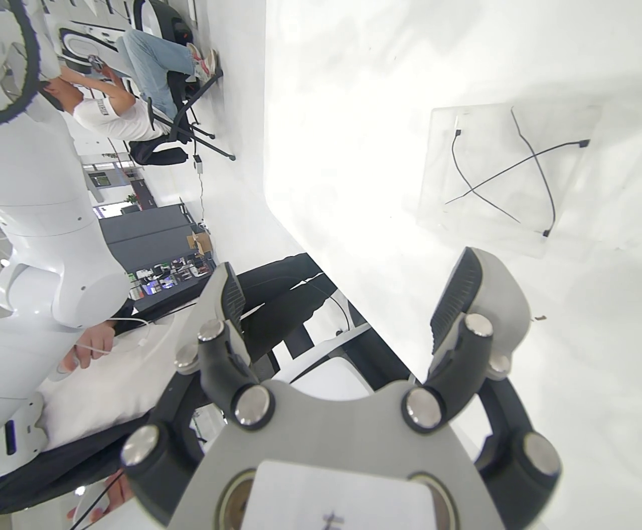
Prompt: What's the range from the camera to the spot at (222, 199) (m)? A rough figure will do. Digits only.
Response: 3.0

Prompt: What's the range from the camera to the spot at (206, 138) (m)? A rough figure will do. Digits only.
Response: 2.6

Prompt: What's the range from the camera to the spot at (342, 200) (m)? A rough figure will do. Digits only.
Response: 0.3

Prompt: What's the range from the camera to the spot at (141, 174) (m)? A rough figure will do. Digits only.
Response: 4.5

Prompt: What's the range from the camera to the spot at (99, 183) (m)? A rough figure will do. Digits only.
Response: 4.4

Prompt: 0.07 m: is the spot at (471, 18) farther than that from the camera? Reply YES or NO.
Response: YES

